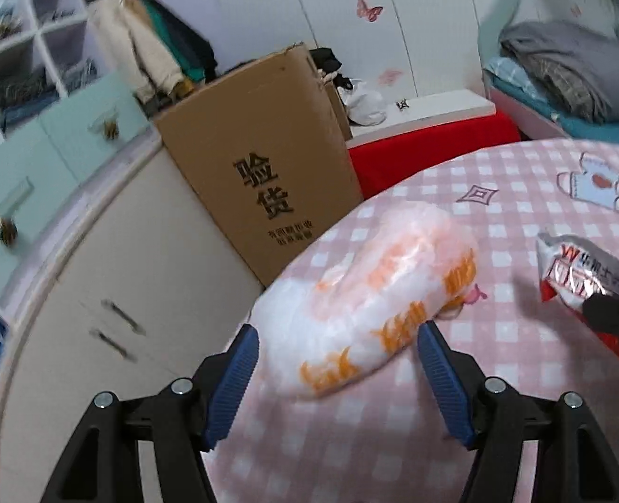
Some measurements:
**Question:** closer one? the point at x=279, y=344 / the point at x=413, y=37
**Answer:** That would be the point at x=279, y=344.

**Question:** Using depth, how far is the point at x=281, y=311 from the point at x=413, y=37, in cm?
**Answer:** It's about 140.7 centimetres.

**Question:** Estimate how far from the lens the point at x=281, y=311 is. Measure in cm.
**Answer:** The depth is 14.2 centimetres.

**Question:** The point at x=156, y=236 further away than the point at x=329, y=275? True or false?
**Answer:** true

